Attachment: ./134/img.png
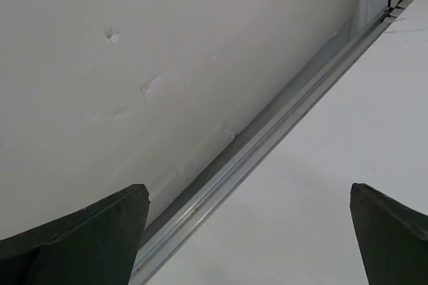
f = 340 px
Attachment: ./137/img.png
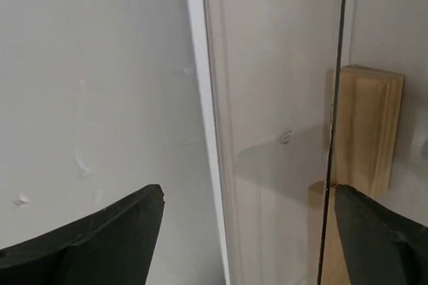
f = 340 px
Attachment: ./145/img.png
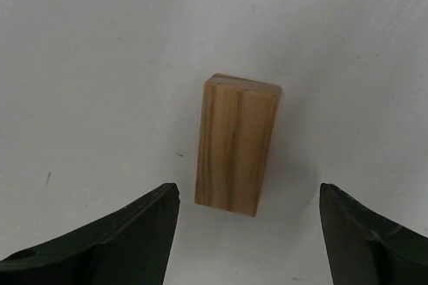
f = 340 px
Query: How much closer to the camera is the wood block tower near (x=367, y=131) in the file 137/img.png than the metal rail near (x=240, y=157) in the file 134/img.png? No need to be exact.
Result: 229 millimetres
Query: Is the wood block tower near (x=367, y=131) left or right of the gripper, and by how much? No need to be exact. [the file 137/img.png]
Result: 57 millimetres to the right
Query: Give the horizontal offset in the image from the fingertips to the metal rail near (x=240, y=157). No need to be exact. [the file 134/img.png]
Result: 16 millimetres to the left
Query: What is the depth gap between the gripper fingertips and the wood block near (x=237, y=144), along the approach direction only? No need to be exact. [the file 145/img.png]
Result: 11 millimetres
